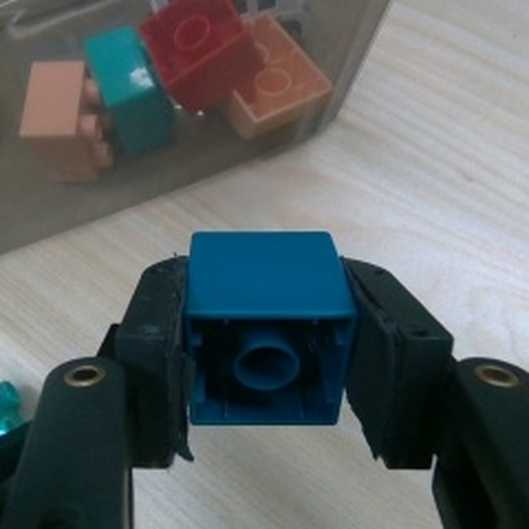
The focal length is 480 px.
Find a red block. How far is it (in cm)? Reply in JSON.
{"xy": [208, 60], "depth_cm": 12.5}
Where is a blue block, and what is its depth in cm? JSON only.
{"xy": [270, 305], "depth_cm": 8.7}
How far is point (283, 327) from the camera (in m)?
0.092
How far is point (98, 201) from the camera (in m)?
0.174
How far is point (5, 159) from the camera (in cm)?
13.0
